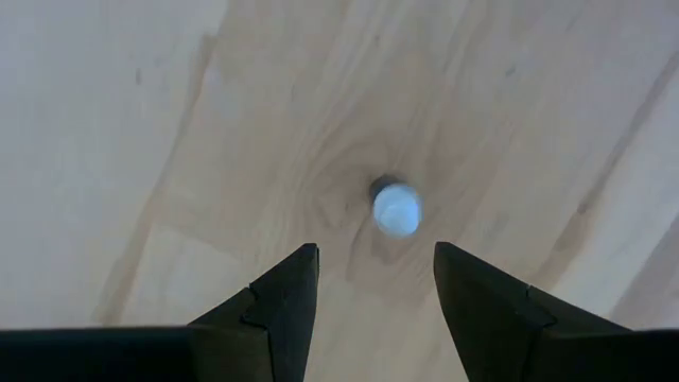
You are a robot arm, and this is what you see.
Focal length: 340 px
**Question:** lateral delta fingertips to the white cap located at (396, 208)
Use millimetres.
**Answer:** 10 millimetres to the right, approximately.

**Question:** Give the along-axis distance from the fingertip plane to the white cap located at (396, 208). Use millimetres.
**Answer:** The white cap located at (396, 208): 24 millimetres.

